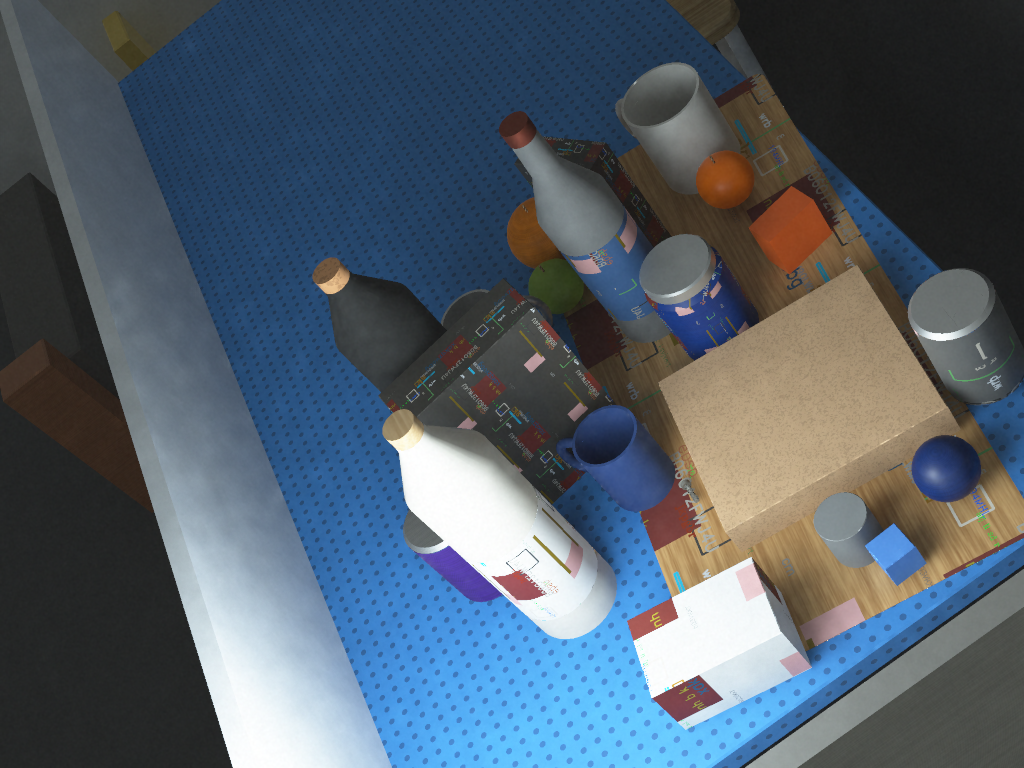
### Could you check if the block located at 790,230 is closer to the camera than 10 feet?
yes

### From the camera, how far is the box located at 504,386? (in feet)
4.8 feet

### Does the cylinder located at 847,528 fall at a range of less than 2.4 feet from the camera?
no

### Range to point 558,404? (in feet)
5.0 feet

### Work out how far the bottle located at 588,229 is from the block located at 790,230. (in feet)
0.7 feet

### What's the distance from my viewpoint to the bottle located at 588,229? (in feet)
4.9 feet

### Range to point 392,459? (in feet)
5.7 feet

